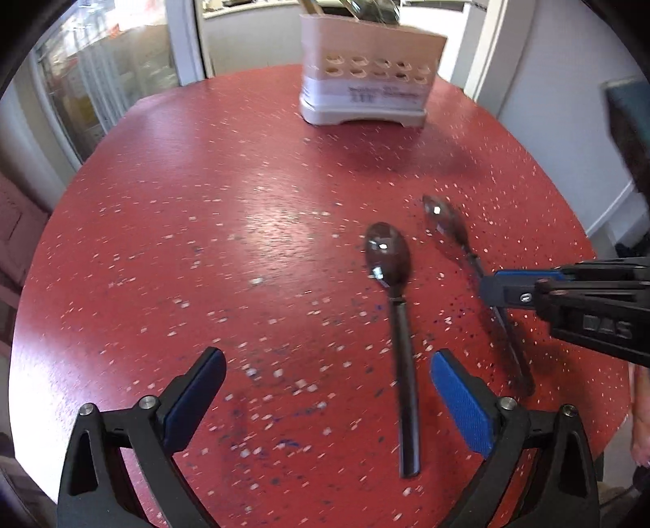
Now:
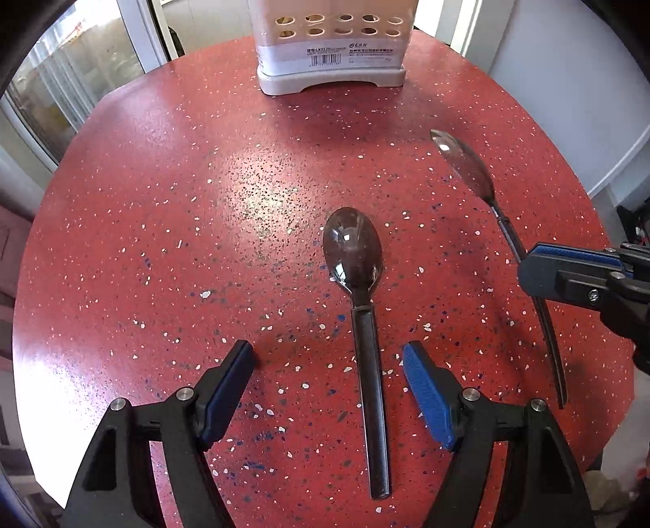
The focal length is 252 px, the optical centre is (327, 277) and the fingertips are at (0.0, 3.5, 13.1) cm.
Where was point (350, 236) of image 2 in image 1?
[386, 244]
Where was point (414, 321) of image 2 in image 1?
[437, 314]
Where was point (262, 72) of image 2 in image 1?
[306, 102]
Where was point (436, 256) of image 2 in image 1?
[453, 265]
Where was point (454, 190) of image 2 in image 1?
[467, 216]
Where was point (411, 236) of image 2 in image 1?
[433, 249]
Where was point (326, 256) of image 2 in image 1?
[366, 258]
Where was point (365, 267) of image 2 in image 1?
[398, 270]
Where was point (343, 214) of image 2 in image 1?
[378, 227]
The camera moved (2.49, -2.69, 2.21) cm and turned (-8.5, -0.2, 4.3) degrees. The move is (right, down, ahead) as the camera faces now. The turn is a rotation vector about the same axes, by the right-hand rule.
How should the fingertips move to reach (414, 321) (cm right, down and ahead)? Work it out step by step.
Same point in image 1: (437, 314)
Lens distortion: small
Corrected for the turn = (437, 314) rotated by (8.5, 0.2, -4.3) degrees = (438, 268)
Shift in y = 268 - 321 = -53 px
Pixels from centre = 268 - 277 = -9 px
Depth = (focal length * move down - pixels from centre * move ahead) / shift = (252 * (-2.69) - (-9) * 2.21) / (-53) = (-677.88 - (-19.89)) / (-53) = -657.99 / (-53) = 12.4 cm
Right of the camera ≈ 4.5 cm
Down from the camera ≈ 2.3 cm
From the fingertips = (right, down, depth) - fingertips = (4.5, 2.3, 12.4) - (0.0, 3.5, 13.1) = (4.5, -1.2, -0.7) cm
Would closing now pinch that exact spot? maybe
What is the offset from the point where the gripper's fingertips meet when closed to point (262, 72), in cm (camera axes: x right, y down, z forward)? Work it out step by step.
Same point in image 1: (306, 102)
Lens distortion: too large to triangulate
Depth ≈ 18.0 cm
Right of the camera ≈ -6.5 cm
Down from the camera ≈ -20.3 cm
From the fingertips = (right, down, depth) - fingertips = (-6.5, -20.3, 18.0) - (0.0, 3.5, 13.1) = (-6.5, -23.8, 4.9) cm
Would closing now pinch that exact spot? no
